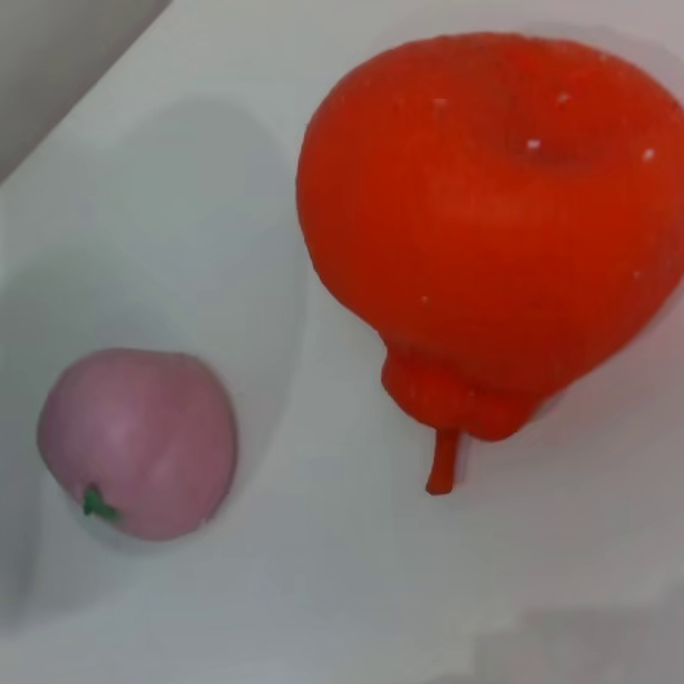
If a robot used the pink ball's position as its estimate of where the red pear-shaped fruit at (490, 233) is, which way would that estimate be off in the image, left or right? left
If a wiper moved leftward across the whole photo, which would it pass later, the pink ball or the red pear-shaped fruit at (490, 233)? the pink ball
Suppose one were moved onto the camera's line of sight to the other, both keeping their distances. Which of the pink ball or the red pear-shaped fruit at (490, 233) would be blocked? the pink ball
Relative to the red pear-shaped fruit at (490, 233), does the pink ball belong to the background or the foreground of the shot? the background
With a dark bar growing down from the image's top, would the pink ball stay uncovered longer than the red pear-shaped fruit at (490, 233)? yes
